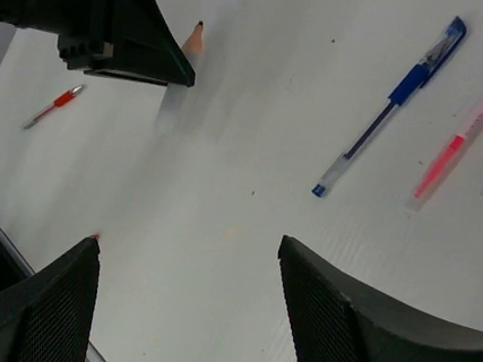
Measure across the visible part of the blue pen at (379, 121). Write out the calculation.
Real size: about 14.9 cm
Edge pixels: (316, 196), (464, 23)
Apparent size = sqrt((464 - 316)^2 + (196 - 23)^2) = 228 px
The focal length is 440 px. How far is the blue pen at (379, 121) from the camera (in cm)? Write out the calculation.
Depth = focal length * real size / apparent size = 440 * 14.9 / 228 = 28.8 cm
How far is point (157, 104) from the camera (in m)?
0.46
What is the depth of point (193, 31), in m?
0.42
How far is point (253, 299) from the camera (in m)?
0.34
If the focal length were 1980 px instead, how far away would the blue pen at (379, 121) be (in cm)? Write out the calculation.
Depth = focal length * real size / apparent size = 1980 * 14.9 / 228 = 129.4 cm
